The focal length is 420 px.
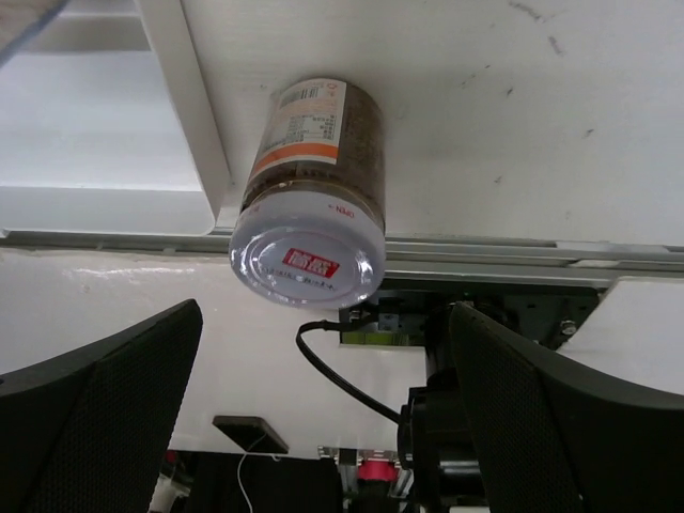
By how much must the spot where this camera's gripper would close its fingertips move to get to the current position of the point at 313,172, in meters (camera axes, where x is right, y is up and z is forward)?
(-0.004, 0.049, 0.003)

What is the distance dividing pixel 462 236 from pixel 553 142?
3.28 inches

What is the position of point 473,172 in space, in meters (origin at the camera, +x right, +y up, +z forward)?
(0.075, 0.052, 0.238)

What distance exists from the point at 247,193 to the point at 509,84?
0.133 meters

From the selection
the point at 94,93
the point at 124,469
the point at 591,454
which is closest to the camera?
the point at 591,454

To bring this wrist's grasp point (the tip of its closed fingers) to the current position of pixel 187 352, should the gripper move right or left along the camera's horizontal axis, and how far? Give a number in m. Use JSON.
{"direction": "left", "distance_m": 0.044}

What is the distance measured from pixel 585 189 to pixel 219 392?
1.549 feet

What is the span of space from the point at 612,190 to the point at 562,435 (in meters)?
0.219

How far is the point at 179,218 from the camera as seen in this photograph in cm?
25.1

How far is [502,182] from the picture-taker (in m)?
0.242

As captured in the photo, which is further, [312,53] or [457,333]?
[312,53]

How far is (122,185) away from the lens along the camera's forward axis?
25.9 cm

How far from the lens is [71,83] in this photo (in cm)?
20.6

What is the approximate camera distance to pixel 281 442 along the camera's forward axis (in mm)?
693

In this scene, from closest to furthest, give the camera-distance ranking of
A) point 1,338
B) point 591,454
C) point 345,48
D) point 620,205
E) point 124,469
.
point 591,454
point 124,469
point 345,48
point 620,205
point 1,338

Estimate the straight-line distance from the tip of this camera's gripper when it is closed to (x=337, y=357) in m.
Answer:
0.296

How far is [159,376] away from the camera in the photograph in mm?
115

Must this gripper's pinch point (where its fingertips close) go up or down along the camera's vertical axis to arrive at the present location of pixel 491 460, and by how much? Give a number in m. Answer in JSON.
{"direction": "down", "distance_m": 0.035}

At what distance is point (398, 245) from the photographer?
0.978 feet

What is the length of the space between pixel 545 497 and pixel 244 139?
0.690 feet

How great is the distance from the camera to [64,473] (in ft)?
0.251

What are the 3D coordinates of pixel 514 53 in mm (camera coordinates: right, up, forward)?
(77, 93, 185)

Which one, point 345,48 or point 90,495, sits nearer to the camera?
point 90,495

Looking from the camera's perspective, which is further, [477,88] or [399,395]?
[399,395]

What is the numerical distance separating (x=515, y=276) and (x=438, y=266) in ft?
0.197

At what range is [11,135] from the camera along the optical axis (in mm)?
233

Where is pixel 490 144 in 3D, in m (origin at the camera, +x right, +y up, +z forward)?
(0.079, 0.063, 0.223)
